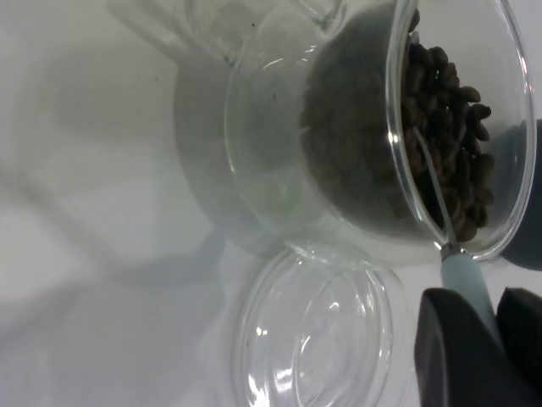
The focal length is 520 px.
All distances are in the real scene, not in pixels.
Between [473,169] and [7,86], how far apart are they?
0.15 metres

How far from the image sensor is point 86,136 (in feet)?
0.52

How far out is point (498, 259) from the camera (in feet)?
1.11

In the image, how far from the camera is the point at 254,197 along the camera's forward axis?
20.2cm

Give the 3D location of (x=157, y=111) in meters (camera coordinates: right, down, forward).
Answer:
(-0.040, -0.033, 0.175)

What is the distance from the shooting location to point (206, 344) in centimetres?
18.6

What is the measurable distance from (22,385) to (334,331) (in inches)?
5.07

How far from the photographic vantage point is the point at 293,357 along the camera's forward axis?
21.4cm

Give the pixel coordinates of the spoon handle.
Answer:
(461, 271)

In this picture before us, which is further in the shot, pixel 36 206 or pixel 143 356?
pixel 143 356

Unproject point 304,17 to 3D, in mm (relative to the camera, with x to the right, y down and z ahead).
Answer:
(12, -82, 223)

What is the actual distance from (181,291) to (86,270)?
3.4 centimetres

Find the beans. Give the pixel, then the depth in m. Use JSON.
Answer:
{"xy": [448, 127], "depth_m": 0.173}

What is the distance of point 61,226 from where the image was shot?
0.15 meters

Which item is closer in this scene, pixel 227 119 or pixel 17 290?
pixel 17 290

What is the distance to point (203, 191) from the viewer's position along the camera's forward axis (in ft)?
0.61

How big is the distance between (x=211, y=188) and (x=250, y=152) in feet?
0.07

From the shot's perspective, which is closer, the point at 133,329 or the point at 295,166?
the point at 133,329

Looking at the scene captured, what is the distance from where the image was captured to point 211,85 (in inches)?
7.48
